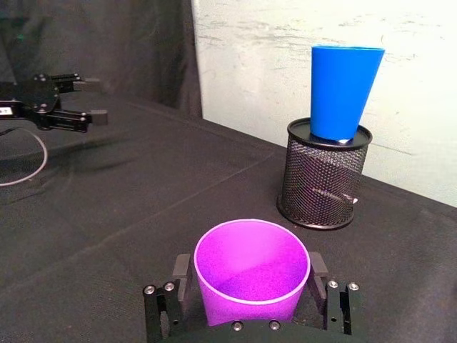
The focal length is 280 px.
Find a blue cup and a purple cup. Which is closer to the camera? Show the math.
Blue cup: at (343, 71), depth: about 23.8 cm
Purple cup: at (253, 264), depth: about 19.6 cm
Compare the depths: 19.6 < 23.8
Answer: purple cup
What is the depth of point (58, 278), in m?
0.240
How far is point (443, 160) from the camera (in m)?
0.566
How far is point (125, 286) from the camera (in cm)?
23.4
